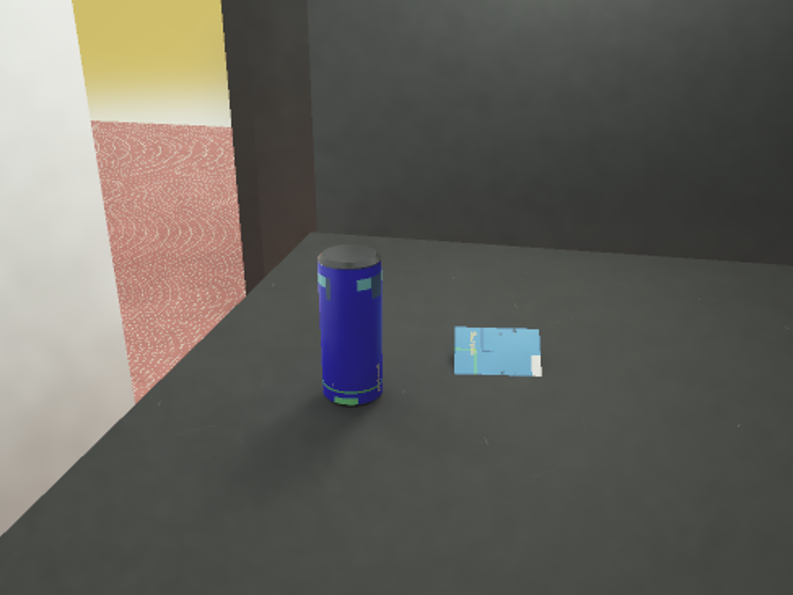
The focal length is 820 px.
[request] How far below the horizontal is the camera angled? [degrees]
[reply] 22°
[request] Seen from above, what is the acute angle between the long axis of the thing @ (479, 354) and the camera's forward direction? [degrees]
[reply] 86°
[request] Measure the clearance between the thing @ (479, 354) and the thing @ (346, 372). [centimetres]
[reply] 7.6 cm
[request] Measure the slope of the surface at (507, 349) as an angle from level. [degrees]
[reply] 30°
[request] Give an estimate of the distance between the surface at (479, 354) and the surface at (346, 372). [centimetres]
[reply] 15.1 cm
